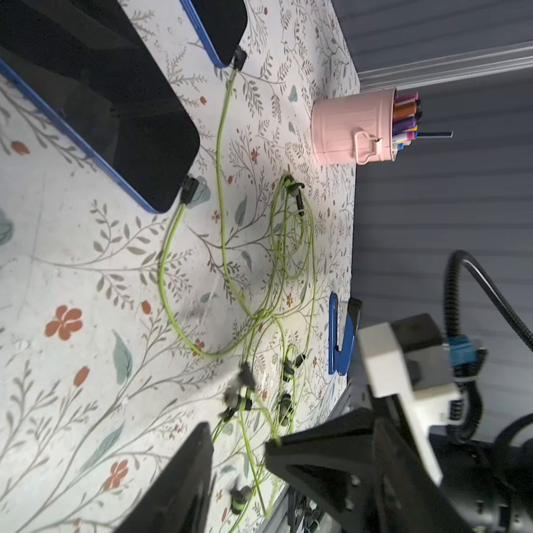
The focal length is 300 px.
Robot, how far forward along the approach axis is the blue-edged phone near (x=218, y=39) from your fingertips?
(A) 0.219 m (B) 0.113 m (C) 0.059 m (D) 0.030 m
(A) 0.219 m

How far should the hand move laterally to line up with the blue-edged phone near (x=218, y=39)?
(A) 0.056 m left (B) 0.056 m right
(A) 0.056 m left

